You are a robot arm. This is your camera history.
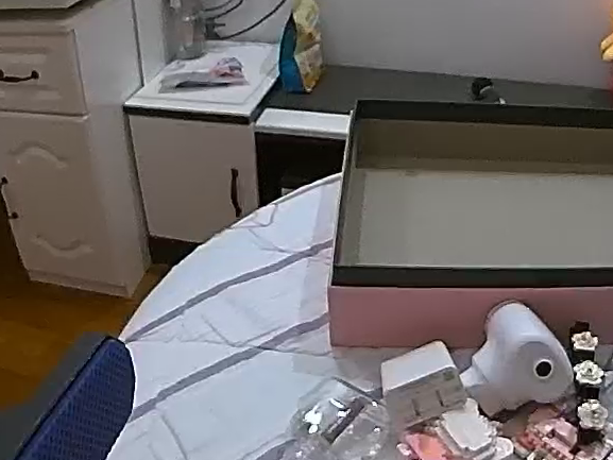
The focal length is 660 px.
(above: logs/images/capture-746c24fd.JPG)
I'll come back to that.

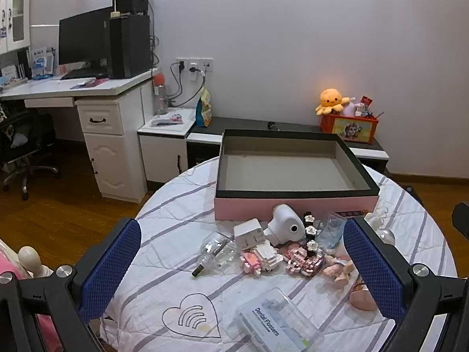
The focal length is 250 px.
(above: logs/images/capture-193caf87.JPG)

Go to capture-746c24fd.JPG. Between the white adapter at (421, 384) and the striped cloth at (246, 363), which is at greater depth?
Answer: the striped cloth
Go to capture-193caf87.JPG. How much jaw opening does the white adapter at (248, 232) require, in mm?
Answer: 41 mm
